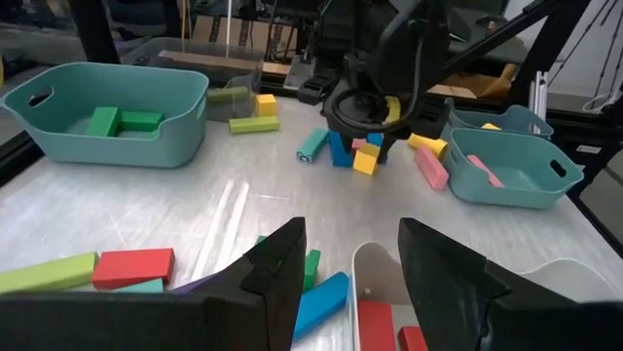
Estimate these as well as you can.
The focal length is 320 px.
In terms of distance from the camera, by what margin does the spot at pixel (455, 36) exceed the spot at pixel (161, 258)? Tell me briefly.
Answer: Roughly 21.7 in.
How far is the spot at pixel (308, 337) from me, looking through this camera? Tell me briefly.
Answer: The camera is 10.0 in from the spot at pixel (308, 337).
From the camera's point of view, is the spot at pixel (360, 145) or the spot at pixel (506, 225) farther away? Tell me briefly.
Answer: Probably the spot at pixel (360, 145).
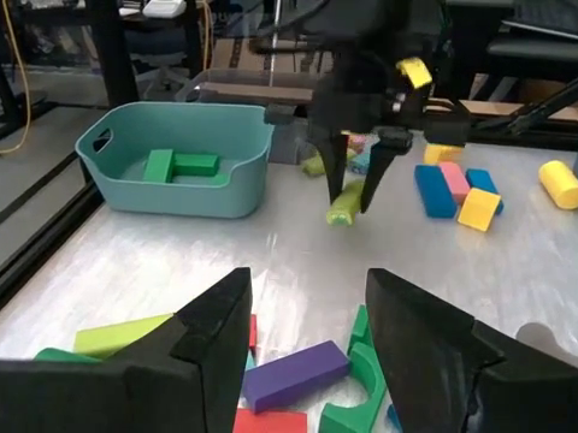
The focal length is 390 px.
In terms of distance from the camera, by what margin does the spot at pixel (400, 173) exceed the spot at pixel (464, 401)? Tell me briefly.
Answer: Roughly 17.5 in.
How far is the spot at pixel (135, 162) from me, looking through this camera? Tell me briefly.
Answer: The camera is 19.6 in from the spot at pixel (135, 162).
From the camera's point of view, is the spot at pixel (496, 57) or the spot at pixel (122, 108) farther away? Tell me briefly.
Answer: Probably the spot at pixel (496, 57).
